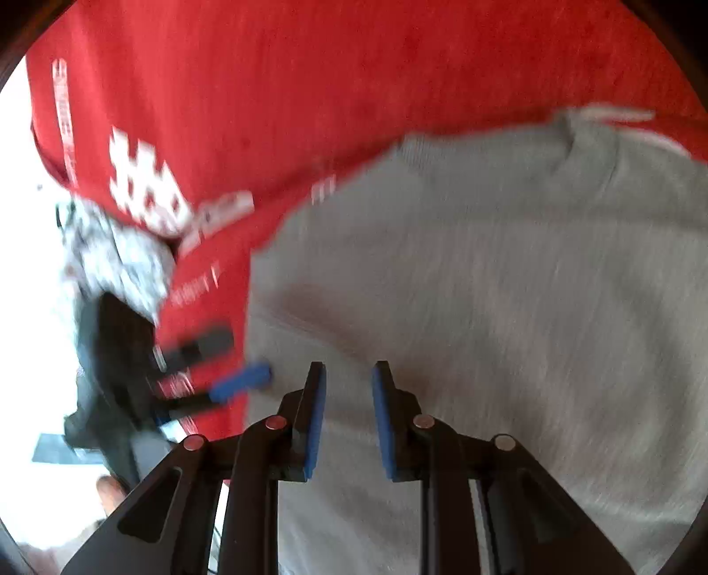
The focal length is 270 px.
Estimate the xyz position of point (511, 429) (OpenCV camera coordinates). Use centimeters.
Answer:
(8.6, 6.8, 11.2)

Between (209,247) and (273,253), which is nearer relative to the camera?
(273,253)

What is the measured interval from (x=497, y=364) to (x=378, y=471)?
0.345ft

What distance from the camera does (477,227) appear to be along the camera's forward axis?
14.6cm

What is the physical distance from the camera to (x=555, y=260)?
11.4 cm

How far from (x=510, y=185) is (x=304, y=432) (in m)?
0.168

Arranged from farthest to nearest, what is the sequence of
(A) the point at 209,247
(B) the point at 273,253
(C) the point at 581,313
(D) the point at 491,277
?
(A) the point at 209,247
(B) the point at 273,253
(D) the point at 491,277
(C) the point at 581,313

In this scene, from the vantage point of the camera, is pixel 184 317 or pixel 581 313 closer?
pixel 581 313

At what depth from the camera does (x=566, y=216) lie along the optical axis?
0.363ft

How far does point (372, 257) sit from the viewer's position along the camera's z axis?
18.9cm

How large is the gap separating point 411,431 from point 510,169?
0.505ft

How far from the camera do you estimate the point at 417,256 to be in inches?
6.63

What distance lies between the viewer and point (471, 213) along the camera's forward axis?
147 millimetres

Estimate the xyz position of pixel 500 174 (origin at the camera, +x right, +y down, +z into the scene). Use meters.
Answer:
(0.093, -0.077, 0.135)

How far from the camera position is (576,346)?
0.099 meters

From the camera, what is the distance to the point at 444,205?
6.13 inches

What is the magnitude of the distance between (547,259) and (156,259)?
2.478 ft

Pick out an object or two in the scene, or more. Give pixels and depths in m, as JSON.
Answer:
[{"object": "crumpled patterned cloth", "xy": [115, 256], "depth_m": 0.537}]
